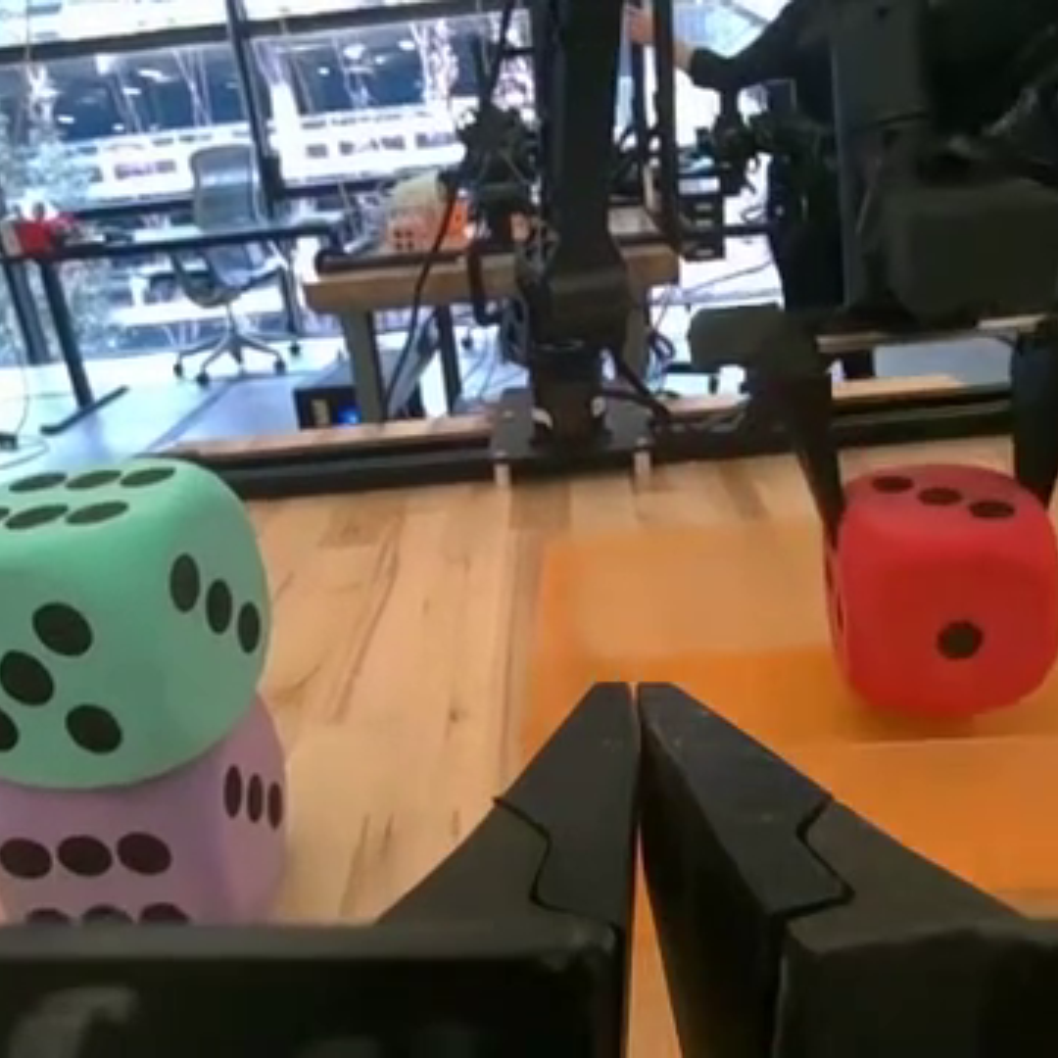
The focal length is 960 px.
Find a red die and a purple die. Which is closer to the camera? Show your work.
Red die: at (947, 592), depth ≈ 35.2 cm
Purple die: at (142, 839), depth ≈ 29.6 cm
Depths: 29.6 < 35.2
Closer: purple die
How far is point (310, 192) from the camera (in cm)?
410.7
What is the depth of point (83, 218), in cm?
419.1
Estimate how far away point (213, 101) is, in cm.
399.6
